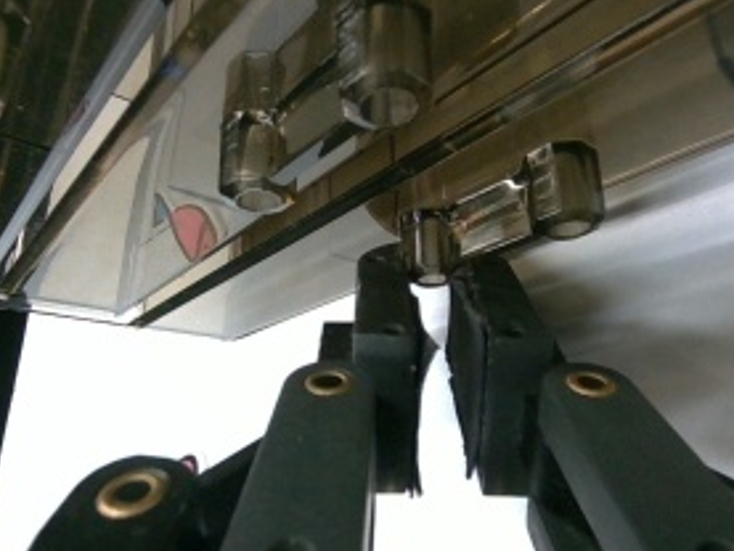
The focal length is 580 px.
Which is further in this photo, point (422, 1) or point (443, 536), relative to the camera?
point (443, 536)

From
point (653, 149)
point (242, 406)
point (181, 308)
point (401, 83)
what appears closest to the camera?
point (401, 83)

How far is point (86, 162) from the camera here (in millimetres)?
72

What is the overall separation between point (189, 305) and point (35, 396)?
0.990ft

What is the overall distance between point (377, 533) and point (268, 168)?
0.259 feet

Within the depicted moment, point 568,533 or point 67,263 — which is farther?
point 67,263

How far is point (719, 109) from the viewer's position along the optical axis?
2.54 inches

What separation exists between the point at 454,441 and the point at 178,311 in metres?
0.073

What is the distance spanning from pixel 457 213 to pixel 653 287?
0.031 meters

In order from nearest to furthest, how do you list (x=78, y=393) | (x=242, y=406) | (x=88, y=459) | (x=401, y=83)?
(x=401, y=83) → (x=242, y=406) → (x=88, y=459) → (x=78, y=393)

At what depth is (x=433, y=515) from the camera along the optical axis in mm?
108

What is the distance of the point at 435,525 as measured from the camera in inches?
4.22

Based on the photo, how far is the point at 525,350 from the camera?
0.066 m

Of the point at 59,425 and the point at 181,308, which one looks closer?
the point at 181,308

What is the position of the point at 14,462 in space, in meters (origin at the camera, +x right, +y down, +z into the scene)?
(-0.226, 0.120, 0.376)

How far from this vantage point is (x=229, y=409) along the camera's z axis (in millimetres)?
177

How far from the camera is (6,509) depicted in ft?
1.209

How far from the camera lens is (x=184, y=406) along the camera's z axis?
201mm

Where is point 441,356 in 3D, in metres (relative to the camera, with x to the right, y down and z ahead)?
(0.014, 0.015, 0.105)

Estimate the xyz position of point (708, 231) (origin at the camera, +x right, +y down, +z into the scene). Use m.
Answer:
(0.048, -0.006, 0.079)

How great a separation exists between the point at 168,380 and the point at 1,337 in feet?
1.106

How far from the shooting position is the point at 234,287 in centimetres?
12.3
